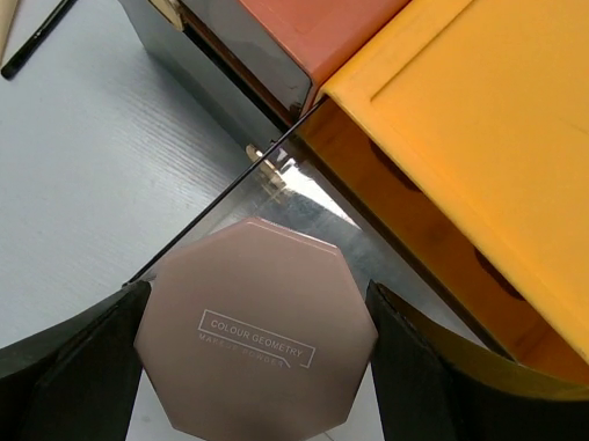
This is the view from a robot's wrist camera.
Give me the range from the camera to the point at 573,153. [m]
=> About 0.166 meters.
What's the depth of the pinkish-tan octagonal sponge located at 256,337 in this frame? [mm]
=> About 119 millimeters.
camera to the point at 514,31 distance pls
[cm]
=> About 16.7 centimeters.
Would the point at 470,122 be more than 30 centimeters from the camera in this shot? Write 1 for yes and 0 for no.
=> 0
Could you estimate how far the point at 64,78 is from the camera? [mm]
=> About 378 millimeters.
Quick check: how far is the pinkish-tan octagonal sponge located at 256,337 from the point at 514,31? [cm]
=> About 14.1 centimeters.
